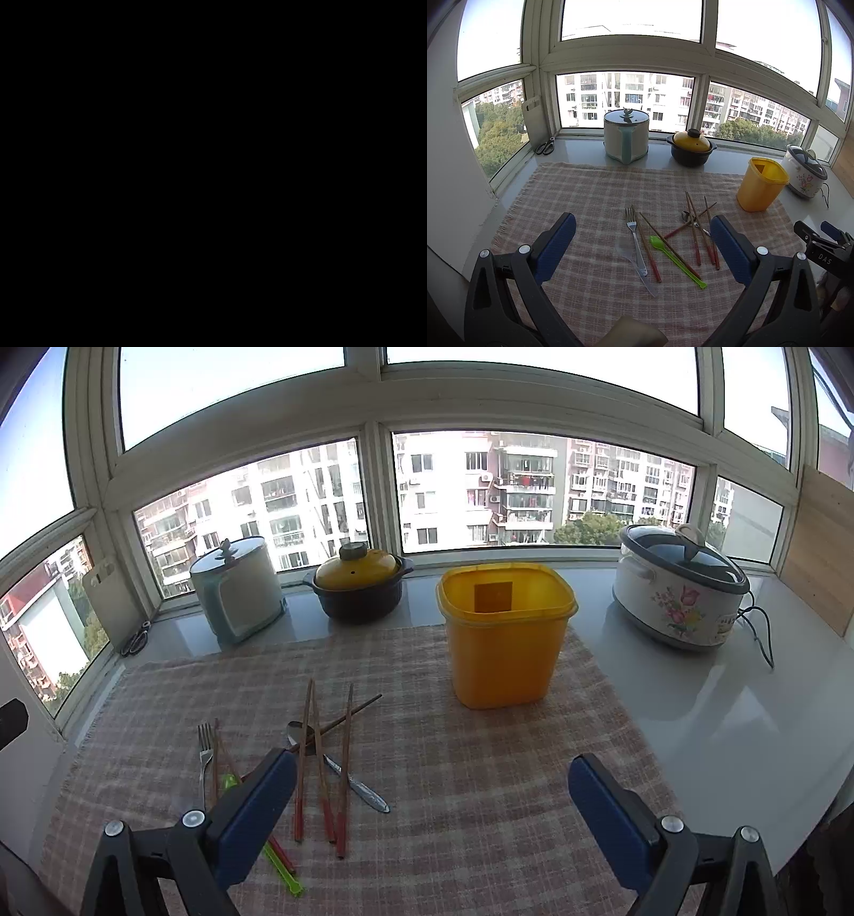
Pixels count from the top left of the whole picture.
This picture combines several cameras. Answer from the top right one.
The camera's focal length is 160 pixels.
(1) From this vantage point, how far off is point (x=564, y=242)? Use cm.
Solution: ~8.8 centimetres.
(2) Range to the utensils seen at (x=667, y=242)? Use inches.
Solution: ~13.3 inches.
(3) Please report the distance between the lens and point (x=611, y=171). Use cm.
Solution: ~54.9 centimetres.
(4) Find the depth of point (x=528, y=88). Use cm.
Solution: ~52.9 centimetres.
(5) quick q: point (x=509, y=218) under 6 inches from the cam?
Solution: No.
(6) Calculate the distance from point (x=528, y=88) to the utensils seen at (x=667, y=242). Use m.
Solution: ~0.779 metres.
